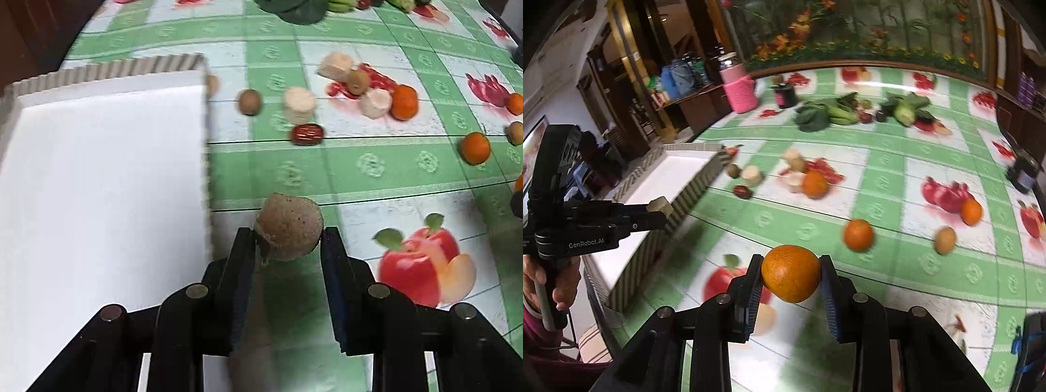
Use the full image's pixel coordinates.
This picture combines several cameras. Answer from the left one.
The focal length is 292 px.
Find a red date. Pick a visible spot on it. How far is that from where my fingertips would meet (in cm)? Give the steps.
Where the fingertips would meet: pixel (286, 237), depth: about 13.1 cm
Red date: pixel (307, 133), depth: about 22.7 cm
Forward = object depth - fingertip depth = 22.7 - 13.1 = 9.6 cm
Right of the fingertips: about 1.7 cm
Down from the fingertips: about -5.6 cm
Total distance = sqrt(forward^2 + right^2 + down^2) = sqrt(9.6^2 + 1.7^2 + (-5.6)^2) = 11.2 cm
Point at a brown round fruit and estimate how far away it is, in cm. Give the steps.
Position in the image: (288, 231)
Opposite edges: (256, 233), (323, 217)
Span in the image = sqrt((323 - 256)^2 + (233 - 217)^2) = 69 px
Physical span: about 2.8 cm
Depth = focal length * physical span / span in the image = 292 * 2.8 / 69 = 11.8 cm
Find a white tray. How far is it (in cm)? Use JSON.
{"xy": [97, 182], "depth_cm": 19.5}
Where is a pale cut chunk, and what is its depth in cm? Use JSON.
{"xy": [376, 102], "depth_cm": 25.0}
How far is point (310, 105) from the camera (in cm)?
24.1
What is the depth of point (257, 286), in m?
0.175
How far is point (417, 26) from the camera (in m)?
0.377
